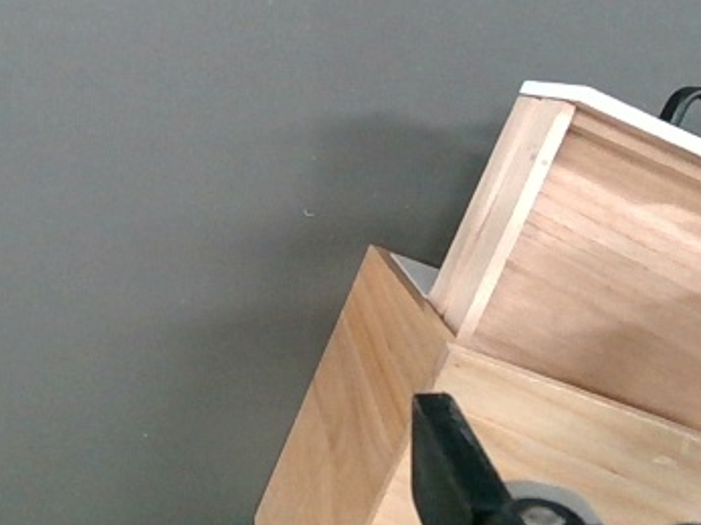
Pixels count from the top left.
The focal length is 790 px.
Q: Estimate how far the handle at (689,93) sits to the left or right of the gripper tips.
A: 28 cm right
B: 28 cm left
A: A: 28 cm right
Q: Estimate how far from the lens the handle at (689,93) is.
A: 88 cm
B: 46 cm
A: B: 46 cm
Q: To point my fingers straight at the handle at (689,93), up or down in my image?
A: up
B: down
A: A: up
